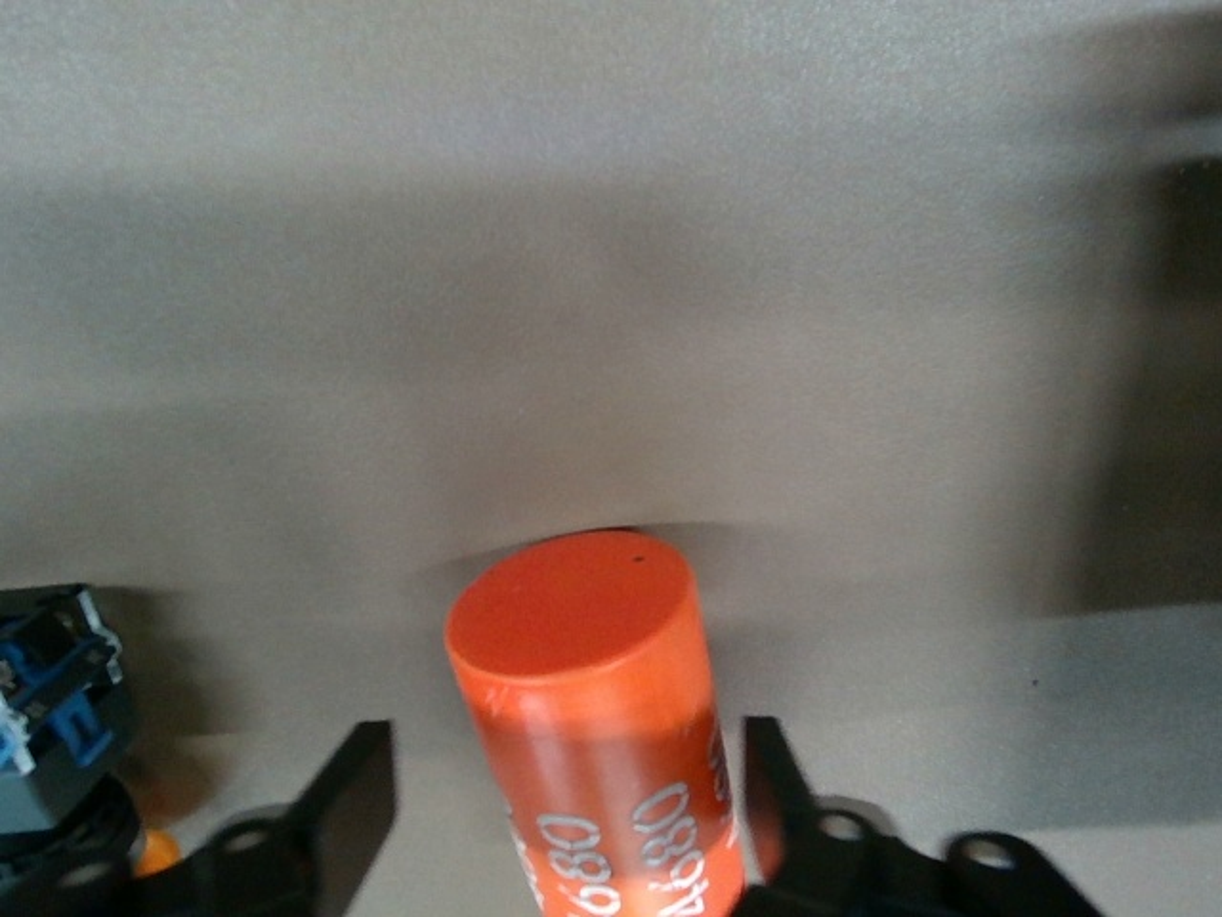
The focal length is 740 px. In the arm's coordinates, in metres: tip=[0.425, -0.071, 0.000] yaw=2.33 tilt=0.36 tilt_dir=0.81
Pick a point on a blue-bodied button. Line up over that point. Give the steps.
Blue-bodied button: pixel (56, 698)
Going straight down, the gripper lands at: (570, 746)
Offset right in the picture ≈ -0.099 m
Offset up in the picture ≈ 0.025 m
Picture right, in the arm's axes = (cos(yaw), sin(yaw)) = (cos(2.33), sin(2.33)) = (-0.688, 0.725)
Picture up, in the arm's axes = (-sin(yaw), cos(yaw)) = (-0.725, -0.688)
Move = offset right · picture right + offset up · picture up = -0.099 · (-0.688, 0.725) + 0.025 · (-0.725, -0.688) = (0.050, -0.089) m
Goal = tip + move = (0.425, -0.071) + (0.050, -0.089) = (0.475, -0.160) m
Length of the move = √(0.050² + (-0.089)²) = 0.102 m
Already lined up (within 0.02 m)? 0.102 ≥ 0.02, so no
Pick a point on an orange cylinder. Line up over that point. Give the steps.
Orange cylinder: pixel (575, 639)
Going straight down, the gripper lands at: (570, 746)
Offset right in the picture ≈ 0.004 m
Offset up in the picture ≈ 0.047 m
Picture right, in the arm's axes = (cos(yaw), sin(yaw)) = (cos(2.33), sin(2.33)) = (-0.688, 0.725)
Picture up, in the arm's axes = (-sin(yaw), cos(yaw)) = (-0.725, -0.688)
Move = offset right · picture right + offset up · picture up = 0.004 · (-0.688, 0.725) + 0.047 · (-0.725, -0.688) = (-0.037, -0.029) m
Goal = tip + move = (0.425, -0.071) + (-0.037, -0.029) = (0.388, -0.100) m
Length of the move = √((-0.037)² + (-0.029)²) = 0.047 m
Already lined up (within 0.02 m)? 0.047 ≥ 0.02, so no
